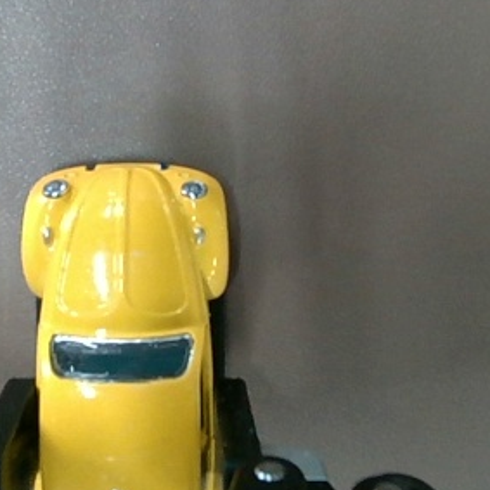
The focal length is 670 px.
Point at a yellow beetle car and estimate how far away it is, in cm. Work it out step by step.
Location: (123, 239)
Edges: (37, 366), (212, 366)
Apparent span = 212 - 37 = 175 px
Real span ≈ 3.7 cm
Distance = focal length * real span / apparent span = 670 * 3.7 / 175 = 14.2 cm
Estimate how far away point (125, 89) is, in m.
0.159
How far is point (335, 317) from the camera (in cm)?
16.3
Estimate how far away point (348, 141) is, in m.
0.159
